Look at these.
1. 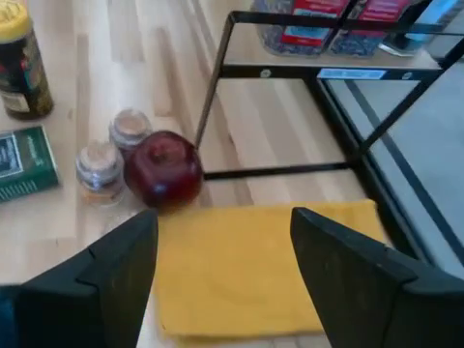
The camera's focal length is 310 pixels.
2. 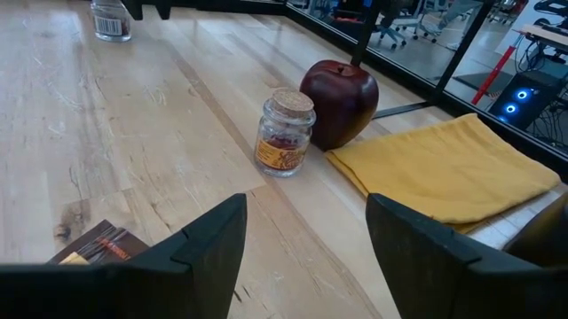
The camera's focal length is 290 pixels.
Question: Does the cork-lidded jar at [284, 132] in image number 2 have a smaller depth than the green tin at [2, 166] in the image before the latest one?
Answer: yes

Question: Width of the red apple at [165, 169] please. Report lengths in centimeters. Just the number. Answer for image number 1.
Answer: 6.2

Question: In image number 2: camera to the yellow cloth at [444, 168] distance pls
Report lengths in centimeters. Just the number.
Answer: 27.6

